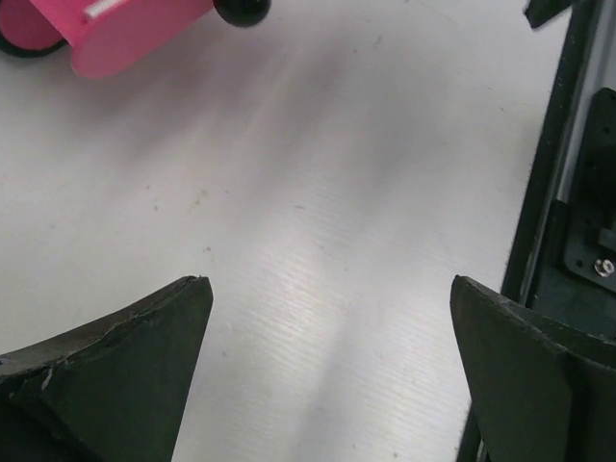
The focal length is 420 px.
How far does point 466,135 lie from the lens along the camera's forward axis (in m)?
0.359

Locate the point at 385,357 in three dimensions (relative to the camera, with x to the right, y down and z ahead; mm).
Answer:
(55, 89, 291)

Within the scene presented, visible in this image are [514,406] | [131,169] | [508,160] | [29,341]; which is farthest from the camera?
[508,160]

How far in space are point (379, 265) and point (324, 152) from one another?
0.324 feet

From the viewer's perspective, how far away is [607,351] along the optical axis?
0.077 meters

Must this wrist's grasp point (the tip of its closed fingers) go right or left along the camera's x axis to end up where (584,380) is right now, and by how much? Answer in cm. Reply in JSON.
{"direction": "right", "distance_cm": 3.9}

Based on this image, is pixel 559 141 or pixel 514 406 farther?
pixel 559 141

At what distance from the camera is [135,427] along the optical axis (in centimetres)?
9.8

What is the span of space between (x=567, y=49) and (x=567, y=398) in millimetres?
454

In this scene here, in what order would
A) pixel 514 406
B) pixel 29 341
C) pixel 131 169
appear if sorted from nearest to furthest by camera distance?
pixel 514 406 < pixel 29 341 < pixel 131 169

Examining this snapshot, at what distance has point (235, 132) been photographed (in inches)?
12.85

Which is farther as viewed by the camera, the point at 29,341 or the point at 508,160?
the point at 508,160

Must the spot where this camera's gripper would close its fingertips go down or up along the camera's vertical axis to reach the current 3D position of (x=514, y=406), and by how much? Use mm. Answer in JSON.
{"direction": "down", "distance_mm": 21}

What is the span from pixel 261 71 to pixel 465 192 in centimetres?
19.6

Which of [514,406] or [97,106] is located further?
[97,106]

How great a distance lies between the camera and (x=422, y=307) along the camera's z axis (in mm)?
307

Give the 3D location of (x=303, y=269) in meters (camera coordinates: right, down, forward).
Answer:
(-0.003, 0.027, 0.302)

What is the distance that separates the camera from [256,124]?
33.1 cm

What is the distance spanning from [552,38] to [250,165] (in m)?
0.339

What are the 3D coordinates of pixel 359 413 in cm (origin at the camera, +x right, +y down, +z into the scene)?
(3.5, 12.3, 27.8)

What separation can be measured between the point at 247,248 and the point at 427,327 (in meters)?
0.143

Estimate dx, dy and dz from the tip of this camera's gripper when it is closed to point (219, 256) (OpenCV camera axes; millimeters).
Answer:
(-68, -2, 147)

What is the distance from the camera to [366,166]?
0.335 meters

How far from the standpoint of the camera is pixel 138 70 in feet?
1.081

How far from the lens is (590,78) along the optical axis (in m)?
0.399

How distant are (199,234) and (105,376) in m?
0.217

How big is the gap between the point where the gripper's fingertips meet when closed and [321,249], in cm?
15.9
